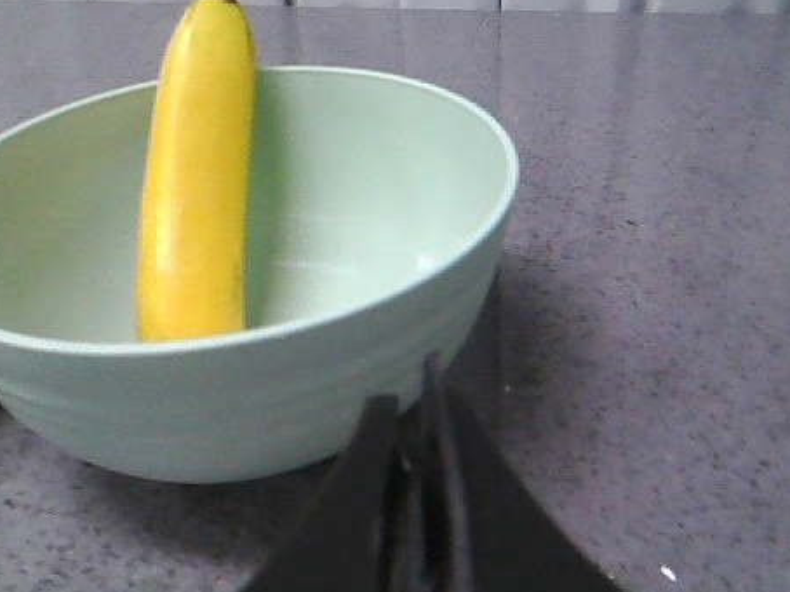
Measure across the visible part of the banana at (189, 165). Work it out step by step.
Real span ≈ 3.9 cm
Edge pixels: (146, 163), (248, 168)
Span in the image = √((248 - 146)² + (168 - 163)²) = 102 px
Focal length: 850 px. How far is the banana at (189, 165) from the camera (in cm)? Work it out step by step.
Depth = focal length · real span / span in the image = 850 · 3.9 / 102 = 32.5 cm
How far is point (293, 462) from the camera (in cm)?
25.5
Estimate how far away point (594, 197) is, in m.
0.461
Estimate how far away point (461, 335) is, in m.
0.273
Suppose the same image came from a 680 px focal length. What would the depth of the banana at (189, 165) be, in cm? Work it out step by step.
Depth = focal length · real span / span in the image = 680 · 3.9 / 102 = 26.0 cm
